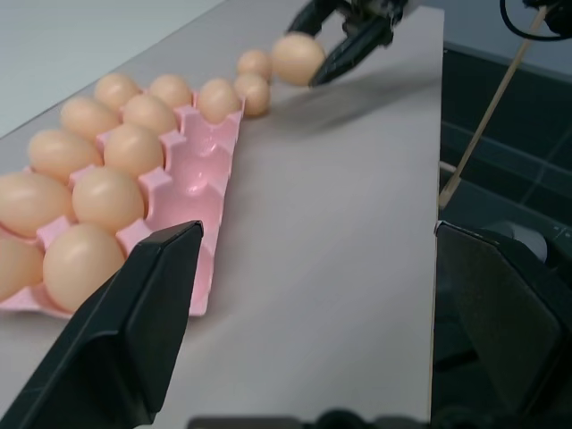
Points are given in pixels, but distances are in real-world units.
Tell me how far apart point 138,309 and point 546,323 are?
7.2cm

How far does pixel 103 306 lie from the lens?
0.204 feet

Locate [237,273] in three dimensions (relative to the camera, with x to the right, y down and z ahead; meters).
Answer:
(-0.032, 0.037, 0.225)

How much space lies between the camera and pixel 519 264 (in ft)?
0.230

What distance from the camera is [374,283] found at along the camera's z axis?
22.3 cm

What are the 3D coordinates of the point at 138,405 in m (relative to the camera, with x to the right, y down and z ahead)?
(-0.029, 0.037, 0.067)

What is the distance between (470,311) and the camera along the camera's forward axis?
8.5 cm

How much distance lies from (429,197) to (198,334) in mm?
203

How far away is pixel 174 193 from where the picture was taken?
227mm

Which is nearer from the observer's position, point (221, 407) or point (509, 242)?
point (509, 242)

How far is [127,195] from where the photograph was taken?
20.6 cm

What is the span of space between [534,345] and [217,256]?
19.7cm

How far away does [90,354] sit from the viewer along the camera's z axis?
5.8cm

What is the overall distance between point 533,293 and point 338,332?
145 mm

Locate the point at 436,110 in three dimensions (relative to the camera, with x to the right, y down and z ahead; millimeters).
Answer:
(163, -115, 380)

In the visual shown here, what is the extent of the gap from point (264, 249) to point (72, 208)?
0.121m

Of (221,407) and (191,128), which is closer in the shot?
(221,407)

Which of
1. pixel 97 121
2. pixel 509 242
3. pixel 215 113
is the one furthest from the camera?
pixel 215 113

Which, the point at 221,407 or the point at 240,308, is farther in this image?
the point at 240,308

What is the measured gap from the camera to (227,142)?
262 millimetres

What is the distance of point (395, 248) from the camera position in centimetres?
24.4

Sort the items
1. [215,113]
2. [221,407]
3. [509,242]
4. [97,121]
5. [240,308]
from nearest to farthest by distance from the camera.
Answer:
[509,242] < [221,407] < [240,308] < [97,121] < [215,113]
